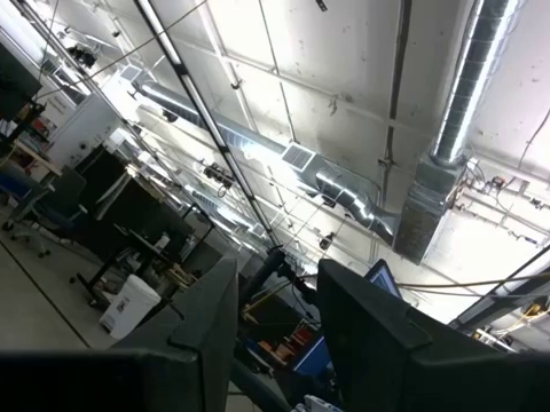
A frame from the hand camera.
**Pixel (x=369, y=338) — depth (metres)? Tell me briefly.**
Looks like 0.07 meters.

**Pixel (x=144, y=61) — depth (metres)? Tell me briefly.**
Looks like 4.93 meters.

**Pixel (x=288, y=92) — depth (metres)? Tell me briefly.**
Looks like 3.78 meters.

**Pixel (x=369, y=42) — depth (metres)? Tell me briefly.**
Looks like 2.71 meters.

